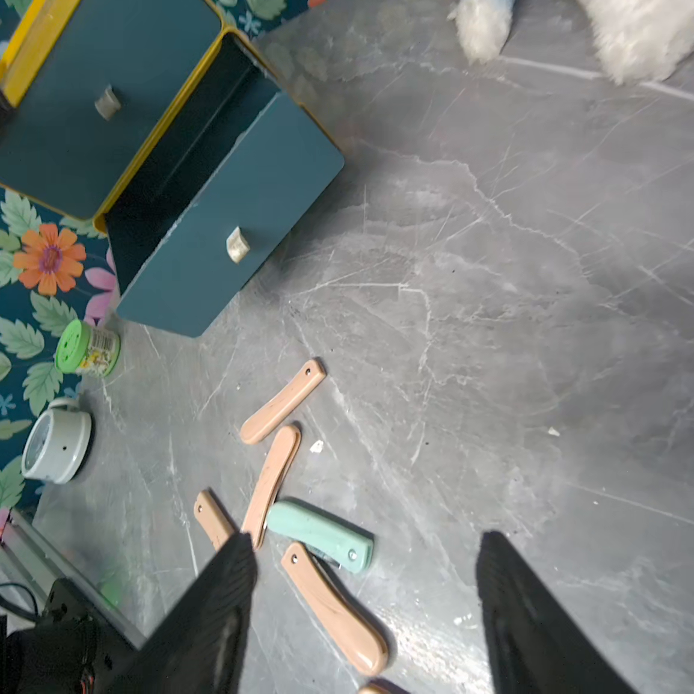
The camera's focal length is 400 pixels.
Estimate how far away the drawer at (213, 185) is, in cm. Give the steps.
Real size ≈ 16.7 cm
Edges: (121, 297), (288, 97)
Size in pixels = √((288 - 121)² + (297 - 97)²) = 261 px
Depth = focal length × real size / size in pixels = 400 × 16.7 / 261 = 25.6 cm
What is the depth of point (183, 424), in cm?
43.6
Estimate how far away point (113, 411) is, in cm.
52.9
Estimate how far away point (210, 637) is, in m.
0.072
